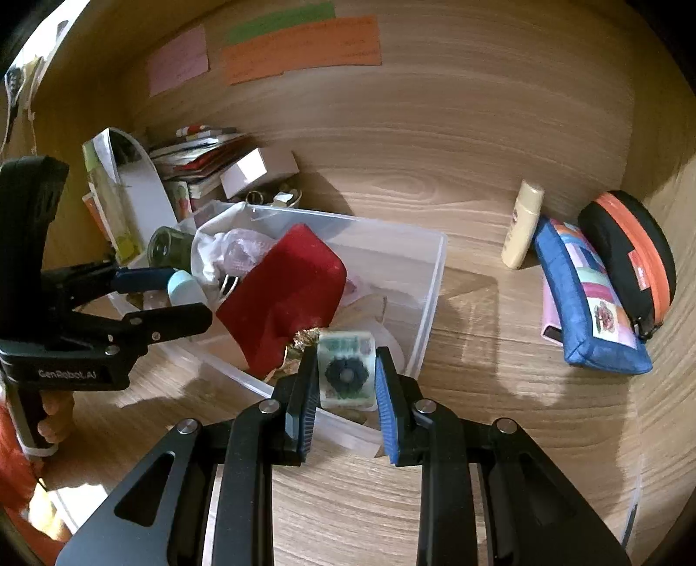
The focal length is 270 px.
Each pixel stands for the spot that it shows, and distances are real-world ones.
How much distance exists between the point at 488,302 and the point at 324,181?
0.247 m

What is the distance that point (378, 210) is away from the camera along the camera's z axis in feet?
1.112

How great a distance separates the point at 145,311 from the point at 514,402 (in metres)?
0.252

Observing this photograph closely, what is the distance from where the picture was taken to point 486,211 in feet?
0.946

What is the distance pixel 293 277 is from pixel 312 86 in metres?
0.257

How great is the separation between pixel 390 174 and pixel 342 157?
63mm

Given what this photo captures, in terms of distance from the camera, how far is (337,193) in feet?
1.115

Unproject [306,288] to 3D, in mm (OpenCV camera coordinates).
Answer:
(-19, -1, 137)

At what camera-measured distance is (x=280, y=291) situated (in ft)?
0.463

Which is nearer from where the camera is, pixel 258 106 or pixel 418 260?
pixel 418 260

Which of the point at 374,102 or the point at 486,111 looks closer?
the point at 486,111

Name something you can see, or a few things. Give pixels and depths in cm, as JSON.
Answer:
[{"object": "small flower packet", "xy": [347, 369], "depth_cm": 11.3}]

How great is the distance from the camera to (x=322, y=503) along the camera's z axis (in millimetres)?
128

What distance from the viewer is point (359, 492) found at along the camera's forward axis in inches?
5.21

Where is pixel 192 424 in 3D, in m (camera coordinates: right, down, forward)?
(-0.046, 0.041, 0.065)

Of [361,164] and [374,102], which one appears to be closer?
[374,102]

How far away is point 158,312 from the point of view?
0.390 ft

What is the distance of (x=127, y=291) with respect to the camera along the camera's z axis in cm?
15.9
